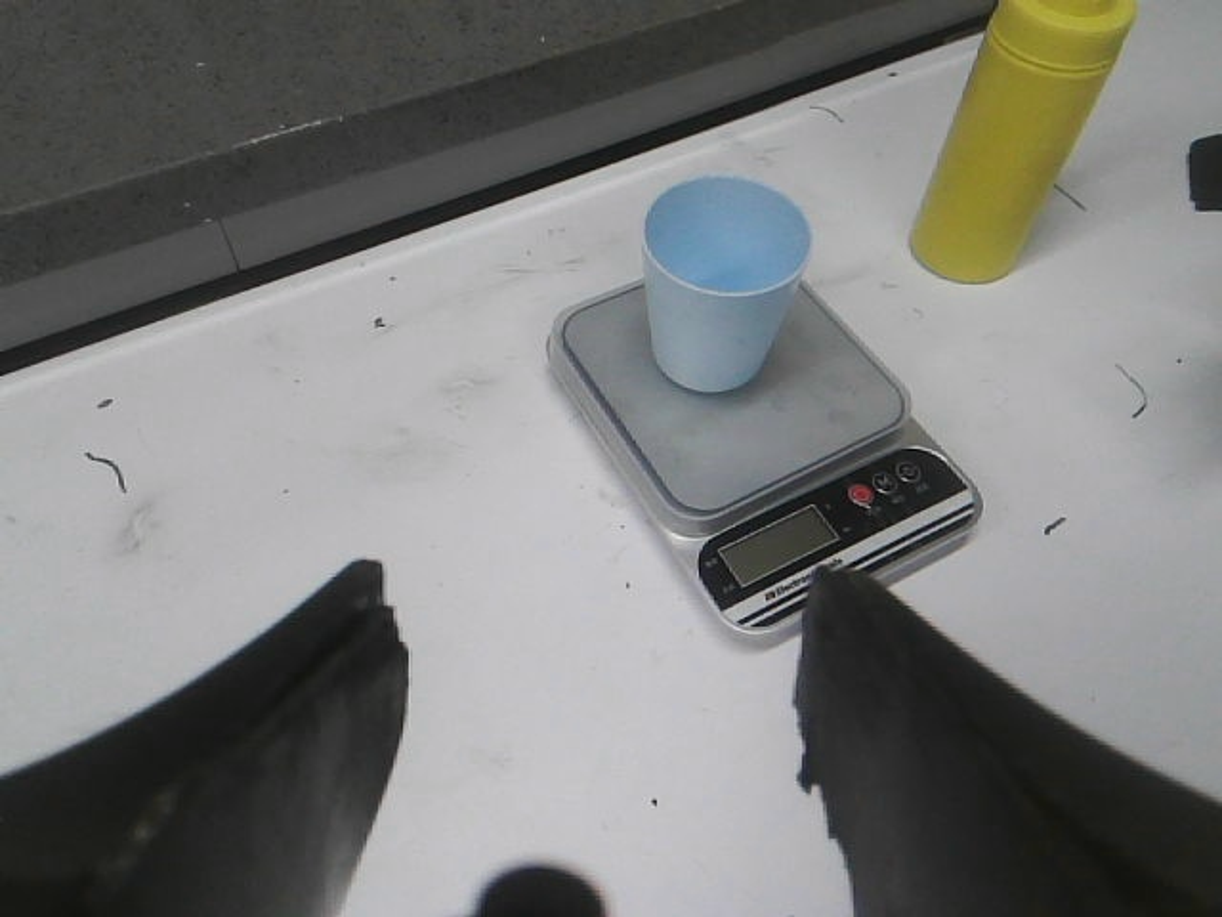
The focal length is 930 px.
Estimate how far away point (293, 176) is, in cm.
50.4
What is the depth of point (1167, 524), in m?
0.466
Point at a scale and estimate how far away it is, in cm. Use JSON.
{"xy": [774, 478], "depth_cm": 43.4}
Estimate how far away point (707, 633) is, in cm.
42.4
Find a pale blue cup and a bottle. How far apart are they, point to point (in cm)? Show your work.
Pale blue cup: at (728, 239), depth ~ 44.1 cm
Bottle: at (1045, 58), depth ~ 44.6 cm
Difference across the image ~ 17.3 cm
Depth difference = 44.6 - 44.1 = 0.5 cm
Distance = sqrt(difference across the image**2 + depth difference**2) = sqrt(17.3**2 + 0.5**2) = 17.3 cm
